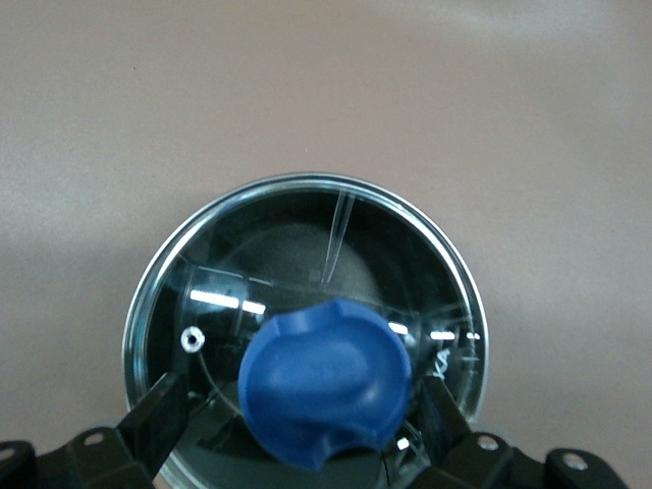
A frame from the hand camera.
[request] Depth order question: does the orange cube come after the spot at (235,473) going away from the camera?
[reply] Not found
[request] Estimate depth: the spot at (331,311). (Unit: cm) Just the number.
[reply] 13.8
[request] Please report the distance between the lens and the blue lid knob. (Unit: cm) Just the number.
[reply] 13.8
